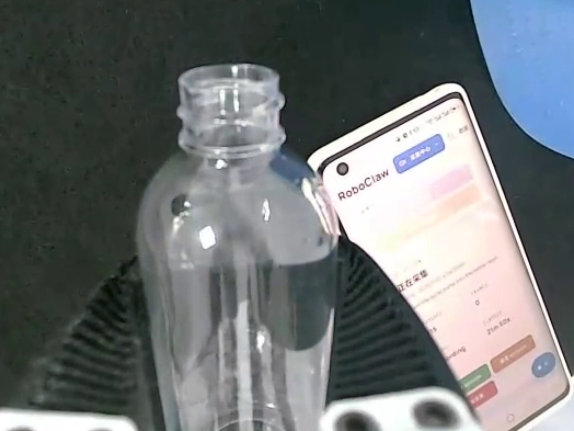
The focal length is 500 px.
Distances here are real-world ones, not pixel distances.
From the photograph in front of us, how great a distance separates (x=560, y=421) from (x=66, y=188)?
0.248 metres

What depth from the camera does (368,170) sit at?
0.655 feet

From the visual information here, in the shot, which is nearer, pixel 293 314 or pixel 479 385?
pixel 293 314

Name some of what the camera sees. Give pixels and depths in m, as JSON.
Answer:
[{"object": "blue cap", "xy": [558, 34], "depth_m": 0.201}, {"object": "phone", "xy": [437, 253], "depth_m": 0.213}]

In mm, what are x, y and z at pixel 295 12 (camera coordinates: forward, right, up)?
(186, 3, 77)

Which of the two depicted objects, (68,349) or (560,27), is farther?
(560,27)

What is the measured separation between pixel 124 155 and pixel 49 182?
27 mm

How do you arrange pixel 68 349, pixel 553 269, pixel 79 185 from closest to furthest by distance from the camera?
pixel 68 349 → pixel 79 185 → pixel 553 269

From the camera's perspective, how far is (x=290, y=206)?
0.380 feet

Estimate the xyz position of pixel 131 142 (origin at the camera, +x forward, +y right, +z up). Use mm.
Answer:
(177, -56, 27)

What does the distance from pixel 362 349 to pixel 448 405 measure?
0.019 metres

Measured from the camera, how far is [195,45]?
0.178 m

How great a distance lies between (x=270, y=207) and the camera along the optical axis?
0.379 feet

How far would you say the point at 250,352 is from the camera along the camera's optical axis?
0.120 m

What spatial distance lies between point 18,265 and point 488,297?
190 mm

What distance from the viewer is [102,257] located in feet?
0.594

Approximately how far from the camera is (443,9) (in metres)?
0.201

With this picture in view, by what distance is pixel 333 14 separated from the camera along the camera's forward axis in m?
0.190
